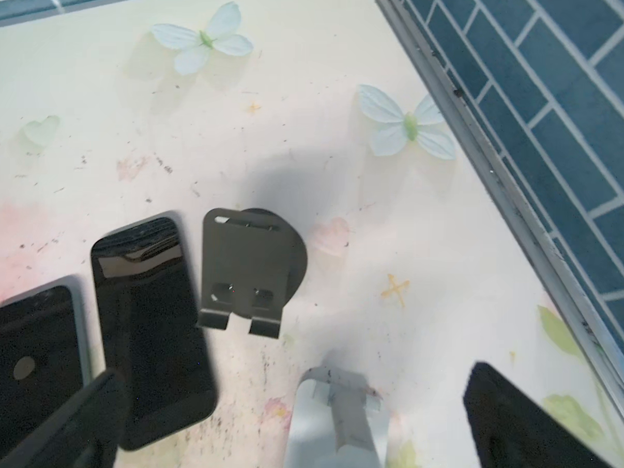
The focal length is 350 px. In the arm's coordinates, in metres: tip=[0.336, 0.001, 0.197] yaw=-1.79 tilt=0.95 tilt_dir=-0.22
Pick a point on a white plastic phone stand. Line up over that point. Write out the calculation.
White plastic phone stand: at (310, 435)
Spot straight below the gripper: (288, 381)
Gap right in the image ~ 0.015 m
Gap up in the image ~ -0.031 m
Image right, in the arm's axes = (cos(yaw), sin(yaw)) = (cos(-1.79), sin(-1.79)) = (-0.217, -0.976)
Image up, in the arm's axes = (-sin(yaw), cos(yaw)) = (0.976, -0.217)
Move = gap right * image right + gap up * image up = 0.015 * (-0.217, -0.976) + (-0.031) * (0.976, -0.217) = (-0.034, -0.008) m
New position = tip + move = (0.336, 0.001) + (-0.034, -0.008) = (0.302, -0.007) m
Length of the move = sqrt((-0.034)**2 + (-0.008)**2) = 0.035 m
Lined up before the move (within 0.02 m)? 0.035 >= 0.02, so no
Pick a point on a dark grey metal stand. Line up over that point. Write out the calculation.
Dark grey metal stand: at (247, 273)
Spot straight below the gripper: (288, 381)
Gap right in the image ~ -0.027 m
Gap up in the image ~ 0.061 m
Image right, in the arm's axes = (cos(yaw), sin(yaw)) = (cos(-1.79), sin(-1.79)) = (-0.217, -0.976)
Image up, in the arm's axes = (-sin(yaw), cos(yaw)) = (0.976, -0.217)
Move = gap right * image right + gap up * image up = -0.027 * (-0.217, -0.976) + 0.061 * (0.976, -0.217) = (0.065, 0.013) m
New position = tip + move = (0.336, 0.001) + (0.065, 0.013) = (0.401, 0.014) m
Length of the move = sqrt(0.065**2 + 0.013**2) = 0.066 m
Lined up before the move (within 0.02 m)? 0.066 >= 0.02, so no
